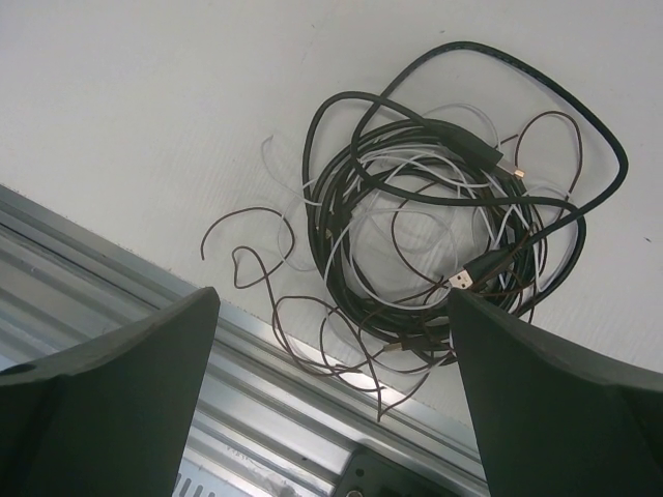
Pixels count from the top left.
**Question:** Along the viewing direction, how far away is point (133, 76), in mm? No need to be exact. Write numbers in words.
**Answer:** Three hundred thirty millimetres.

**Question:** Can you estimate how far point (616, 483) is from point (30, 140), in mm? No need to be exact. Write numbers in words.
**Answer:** Four hundred thirty-two millimetres.

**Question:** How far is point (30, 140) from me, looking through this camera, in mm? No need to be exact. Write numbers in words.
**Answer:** Three hundred forty-two millimetres.

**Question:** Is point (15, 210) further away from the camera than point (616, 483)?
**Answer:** Yes.

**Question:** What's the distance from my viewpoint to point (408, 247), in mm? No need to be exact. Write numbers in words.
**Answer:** Three hundred four millimetres.

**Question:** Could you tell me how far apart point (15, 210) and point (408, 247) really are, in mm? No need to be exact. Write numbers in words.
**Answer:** Three hundred thirty-six millimetres.

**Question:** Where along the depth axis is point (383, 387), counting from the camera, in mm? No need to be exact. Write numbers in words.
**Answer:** Three hundred ten millimetres.

